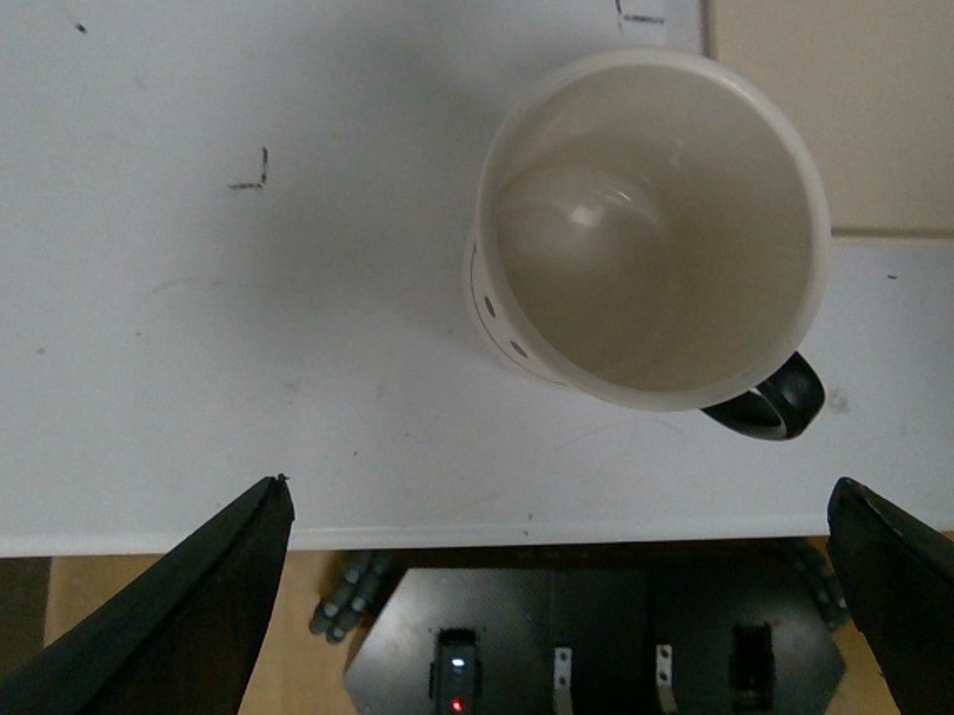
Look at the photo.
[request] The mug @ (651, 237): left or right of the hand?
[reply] Right
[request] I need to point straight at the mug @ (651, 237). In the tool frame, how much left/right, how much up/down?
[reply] Right 55 mm; down 27 mm
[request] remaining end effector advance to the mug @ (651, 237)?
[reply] 162 mm
